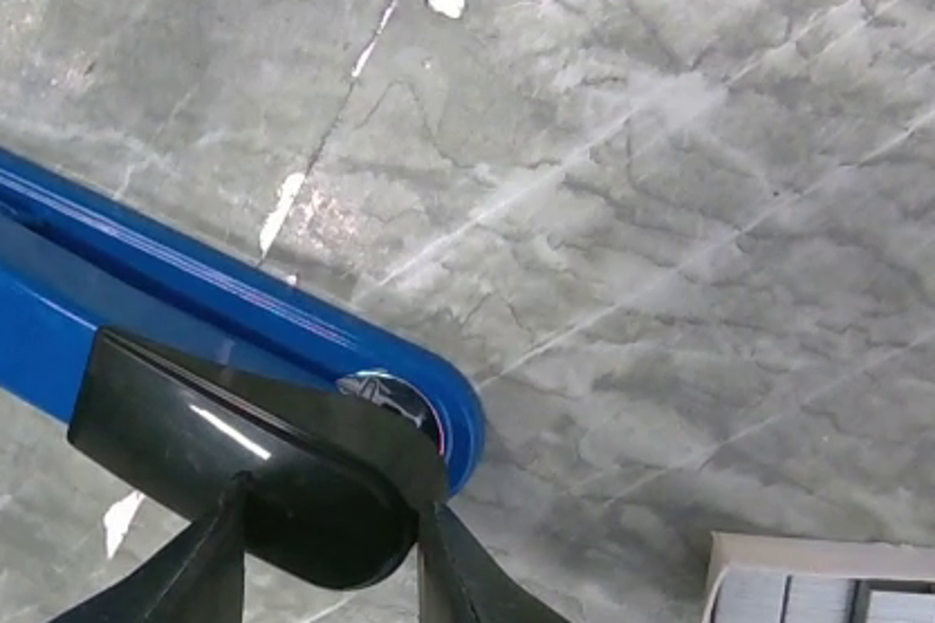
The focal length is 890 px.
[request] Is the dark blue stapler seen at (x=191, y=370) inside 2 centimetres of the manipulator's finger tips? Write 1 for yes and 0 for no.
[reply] 0
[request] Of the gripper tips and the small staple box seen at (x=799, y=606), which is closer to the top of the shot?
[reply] The gripper tips are closer to the top edge than the small staple box seen at (x=799, y=606).
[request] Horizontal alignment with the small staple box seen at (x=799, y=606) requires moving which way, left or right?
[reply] Right for the small staple box seen at (x=799, y=606).
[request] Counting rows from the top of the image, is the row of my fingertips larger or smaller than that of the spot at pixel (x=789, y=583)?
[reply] The row number is smaller for the fingertips.
